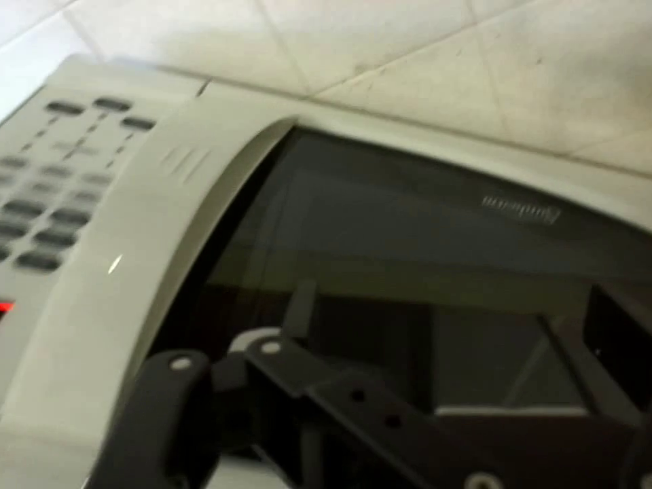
**The dark door at (x=366, y=217) is how far from the camera in centimeters?**
Roughly 26.0 centimeters

**Which object lies further away from the lens, the spot at pixel (x=373, y=107) or the spot at pixel (x=269, y=343)?**
The spot at pixel (x=373, y=107)

**If I'm looking through this camera, how far away is the spot at pixel (x=432, y=334) in centimeters?**
Roughly 21.4 centimeters

**Camera-to-spot at pixel (x=139, y=349) range in centimeters?**
Roughly 16.6 centimeters

**Compute the depth of the spot at pixel (x=297, y=73) in camera coordinates. Measure in centimeters.**
Roughly 32.4 centimeters

